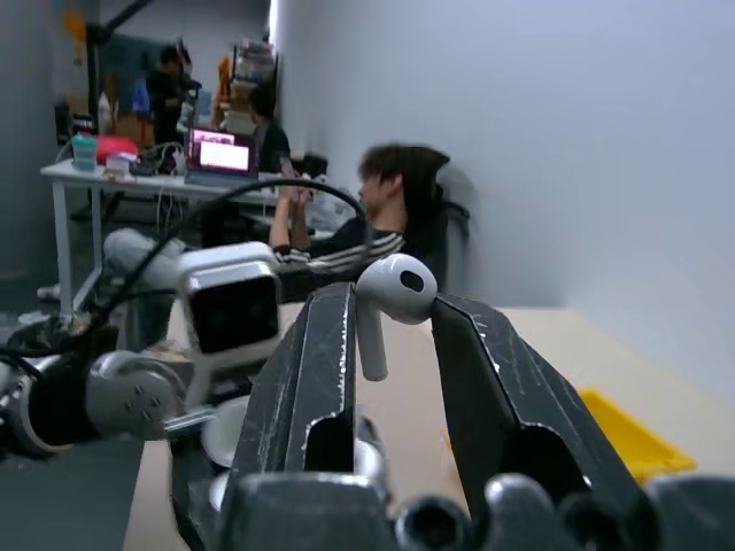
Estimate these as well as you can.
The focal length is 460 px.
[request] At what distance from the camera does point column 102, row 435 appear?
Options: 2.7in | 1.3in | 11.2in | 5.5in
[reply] 11.2in
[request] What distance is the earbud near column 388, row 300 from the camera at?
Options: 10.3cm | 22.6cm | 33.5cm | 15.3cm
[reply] 10.3cm
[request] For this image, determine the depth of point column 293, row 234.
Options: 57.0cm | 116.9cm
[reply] 116.9cm
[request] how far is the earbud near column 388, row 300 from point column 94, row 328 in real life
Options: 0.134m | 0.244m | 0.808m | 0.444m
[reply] 0.244m
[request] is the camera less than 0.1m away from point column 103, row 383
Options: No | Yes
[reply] No
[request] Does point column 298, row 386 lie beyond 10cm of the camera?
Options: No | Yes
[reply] No
